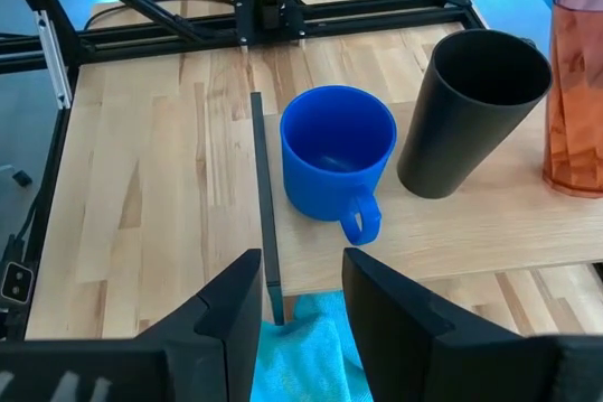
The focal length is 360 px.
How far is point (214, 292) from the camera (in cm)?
7.5
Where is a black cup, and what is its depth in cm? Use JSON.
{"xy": [472, 111], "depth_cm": 23.5}
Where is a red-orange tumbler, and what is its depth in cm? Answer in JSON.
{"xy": [584, 105], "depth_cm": 28.5}
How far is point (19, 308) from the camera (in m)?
0.439
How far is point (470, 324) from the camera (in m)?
0.063
